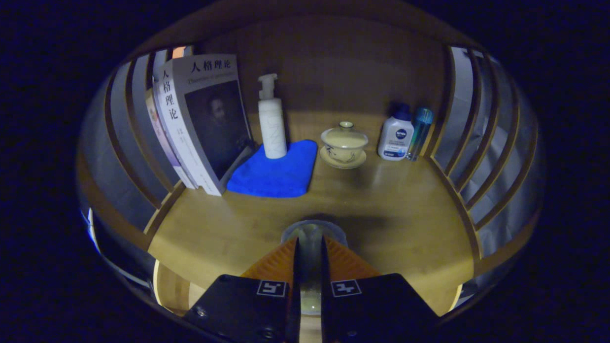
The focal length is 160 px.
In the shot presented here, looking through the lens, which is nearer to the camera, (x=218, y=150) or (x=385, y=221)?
(x=385, y=221)

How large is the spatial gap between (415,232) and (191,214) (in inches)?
13.51

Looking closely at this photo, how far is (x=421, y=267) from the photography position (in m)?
0.114

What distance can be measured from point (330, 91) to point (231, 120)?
0.626ft

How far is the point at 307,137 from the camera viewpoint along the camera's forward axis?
0.332m

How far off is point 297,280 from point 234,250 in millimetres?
129

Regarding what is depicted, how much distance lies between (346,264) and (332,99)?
0.946ft

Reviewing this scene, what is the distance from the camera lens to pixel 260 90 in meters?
0.243

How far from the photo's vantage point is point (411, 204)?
0.201 m

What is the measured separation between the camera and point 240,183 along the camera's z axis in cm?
24.0

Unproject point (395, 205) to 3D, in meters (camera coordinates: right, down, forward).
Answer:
(0.136, 0.058, 0.205)

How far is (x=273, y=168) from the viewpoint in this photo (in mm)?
263

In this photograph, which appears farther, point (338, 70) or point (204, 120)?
point (338, 70)

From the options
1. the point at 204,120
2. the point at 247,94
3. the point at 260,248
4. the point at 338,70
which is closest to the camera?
the point at 260,248

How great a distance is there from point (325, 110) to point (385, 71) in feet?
0.495

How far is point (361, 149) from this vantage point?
251 mm

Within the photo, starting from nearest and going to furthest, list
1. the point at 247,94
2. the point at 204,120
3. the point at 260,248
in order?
the point at 260,248 < the point at 204,120 < the point at 247,94

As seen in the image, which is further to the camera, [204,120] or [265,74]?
[265,74]

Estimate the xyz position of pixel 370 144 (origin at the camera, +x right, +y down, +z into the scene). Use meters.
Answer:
(0.141, -0.067, 0.317)

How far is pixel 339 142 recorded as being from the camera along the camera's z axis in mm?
249

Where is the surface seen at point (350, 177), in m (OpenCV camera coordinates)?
(0.078, 0.012, 0.265)

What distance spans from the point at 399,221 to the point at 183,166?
35.7cm

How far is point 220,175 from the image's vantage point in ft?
0.789
